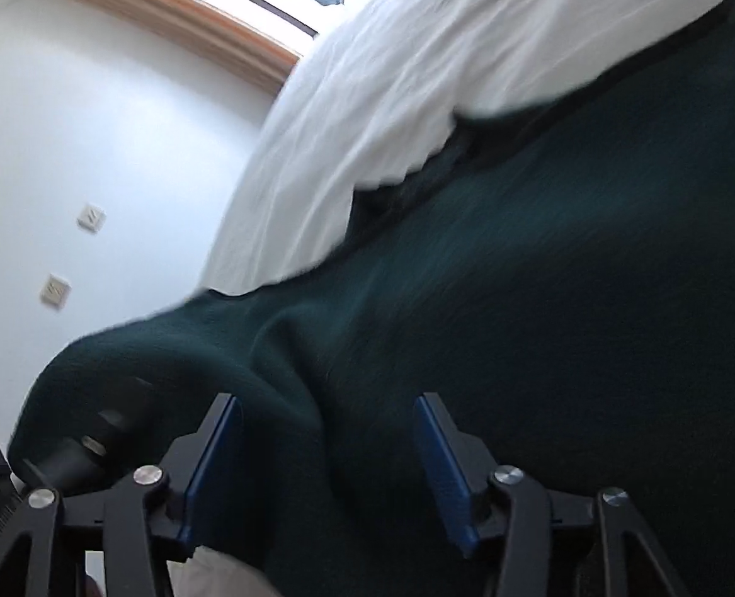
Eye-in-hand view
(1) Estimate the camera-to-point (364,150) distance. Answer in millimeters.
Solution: roughly 330 millimetres
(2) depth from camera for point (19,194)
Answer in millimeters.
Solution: roughly 899 millimetres
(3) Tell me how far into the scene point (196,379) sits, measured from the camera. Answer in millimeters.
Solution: roughly 157 millimetres
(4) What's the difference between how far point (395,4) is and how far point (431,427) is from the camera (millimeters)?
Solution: roughly 415 millimetres
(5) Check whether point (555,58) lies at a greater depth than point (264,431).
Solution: yes
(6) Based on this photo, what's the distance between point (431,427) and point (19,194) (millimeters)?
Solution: roughly 1506 millimetres
